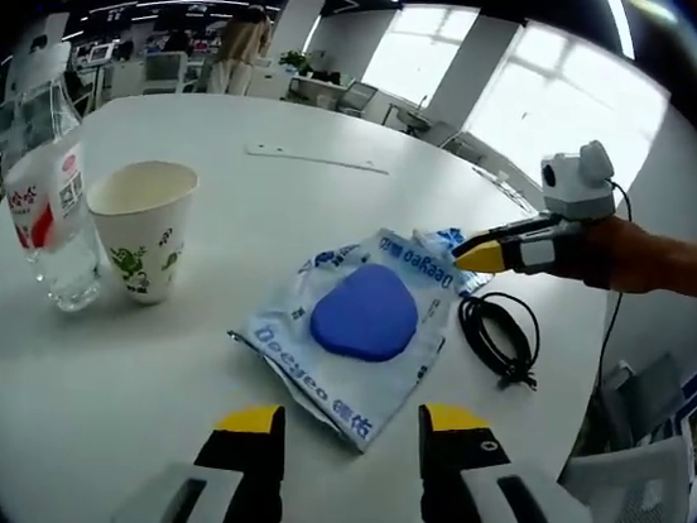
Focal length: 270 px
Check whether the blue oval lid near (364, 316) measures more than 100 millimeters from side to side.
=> nope
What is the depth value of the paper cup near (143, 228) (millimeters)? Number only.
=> 103
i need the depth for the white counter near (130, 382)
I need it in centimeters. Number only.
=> 10.8
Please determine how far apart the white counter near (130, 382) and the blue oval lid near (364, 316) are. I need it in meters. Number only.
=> 0.168
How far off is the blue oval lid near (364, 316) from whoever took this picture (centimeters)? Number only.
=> 19.9
